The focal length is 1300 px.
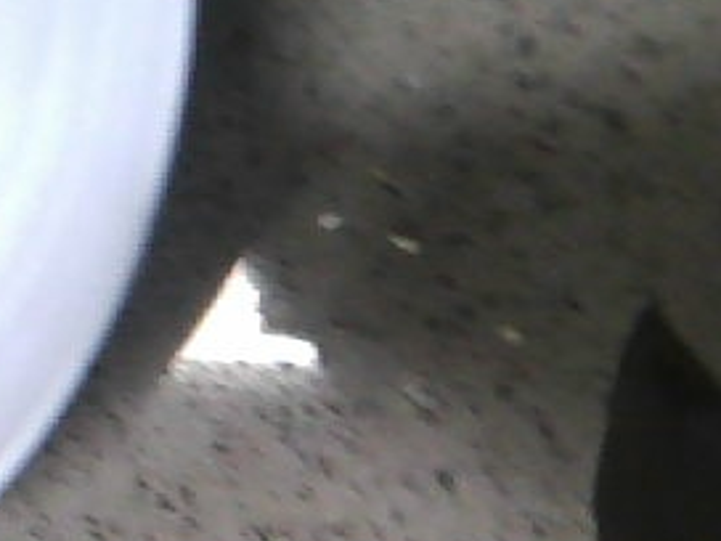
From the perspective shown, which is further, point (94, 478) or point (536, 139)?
point (94, 478)

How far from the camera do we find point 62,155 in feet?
0.647

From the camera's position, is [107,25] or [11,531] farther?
[11,531]

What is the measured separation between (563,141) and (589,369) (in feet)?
0.105

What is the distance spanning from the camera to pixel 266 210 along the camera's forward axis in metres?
0.200

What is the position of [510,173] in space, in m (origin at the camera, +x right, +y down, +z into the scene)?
(0.021, -0.014, 0.191)

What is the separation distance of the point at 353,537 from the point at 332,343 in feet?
0.095

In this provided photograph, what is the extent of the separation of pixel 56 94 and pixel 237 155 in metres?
0.030

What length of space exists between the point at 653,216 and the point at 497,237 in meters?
0.021

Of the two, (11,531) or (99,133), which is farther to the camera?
(11,531)

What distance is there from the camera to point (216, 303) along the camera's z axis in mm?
204

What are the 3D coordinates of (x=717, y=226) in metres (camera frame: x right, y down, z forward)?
(0.048, -0.006, 0.187)

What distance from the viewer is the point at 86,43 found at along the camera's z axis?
0.636ft

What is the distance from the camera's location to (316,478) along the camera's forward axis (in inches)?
8.03

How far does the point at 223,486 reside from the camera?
0.207 metres

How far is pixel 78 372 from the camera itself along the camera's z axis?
7.13 inches

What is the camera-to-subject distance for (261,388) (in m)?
0.204

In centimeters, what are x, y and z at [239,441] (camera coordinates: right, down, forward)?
(-1.9, 2.6, 20.6)

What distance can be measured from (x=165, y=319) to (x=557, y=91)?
69 mm

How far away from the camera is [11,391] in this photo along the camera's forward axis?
0.632 ft
